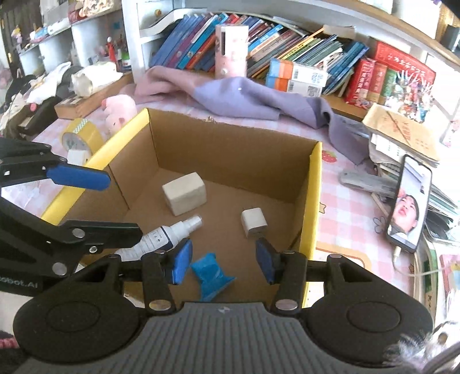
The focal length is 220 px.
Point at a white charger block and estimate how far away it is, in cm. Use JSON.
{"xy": [186, 192], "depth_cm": 27.4}
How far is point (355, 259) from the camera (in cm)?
25.0
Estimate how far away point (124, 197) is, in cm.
28.4
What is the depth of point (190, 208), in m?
0.300
